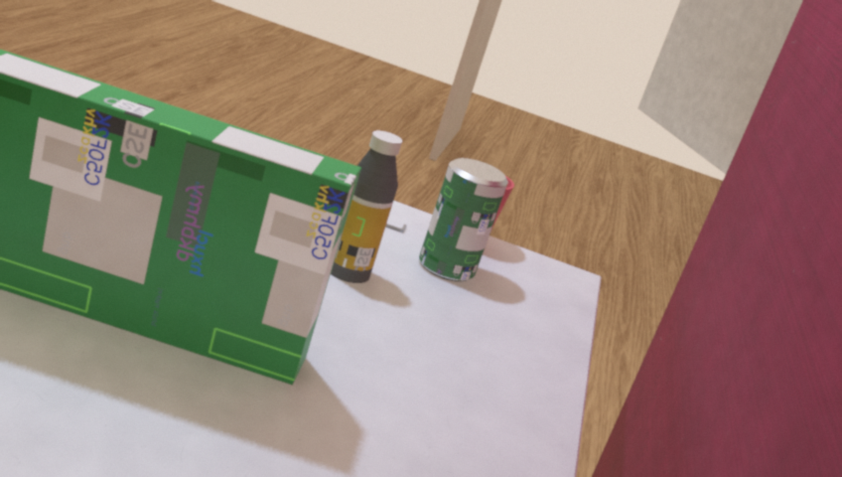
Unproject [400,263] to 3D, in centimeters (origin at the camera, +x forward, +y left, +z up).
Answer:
(109.5, 2.2, -2.8)

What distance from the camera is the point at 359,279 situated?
3.346ft

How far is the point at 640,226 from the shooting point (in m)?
4.33

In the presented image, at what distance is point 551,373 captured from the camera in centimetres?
96.9

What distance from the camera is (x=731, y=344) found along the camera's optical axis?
2.802 feet

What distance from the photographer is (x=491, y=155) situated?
4.62 meters

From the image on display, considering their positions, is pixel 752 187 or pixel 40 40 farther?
pixel 40 40

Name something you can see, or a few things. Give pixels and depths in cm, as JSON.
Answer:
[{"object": "can", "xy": [463, 220], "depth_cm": 106.0}]

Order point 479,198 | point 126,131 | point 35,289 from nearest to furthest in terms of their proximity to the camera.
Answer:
point 126,131
point 35,289
point 479,198

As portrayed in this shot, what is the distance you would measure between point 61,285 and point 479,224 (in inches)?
17.27

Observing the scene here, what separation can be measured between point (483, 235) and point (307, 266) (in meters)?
0.34

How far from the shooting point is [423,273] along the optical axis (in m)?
1.09

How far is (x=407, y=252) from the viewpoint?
1.13 meters

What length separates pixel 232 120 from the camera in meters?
4.01

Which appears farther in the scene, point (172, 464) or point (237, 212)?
point (237, 212)

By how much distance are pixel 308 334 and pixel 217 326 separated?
7.3 centimetres

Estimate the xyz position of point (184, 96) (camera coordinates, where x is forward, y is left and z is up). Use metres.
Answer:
(4.093, 0.967, 0.578)

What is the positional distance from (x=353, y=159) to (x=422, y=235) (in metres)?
2.86
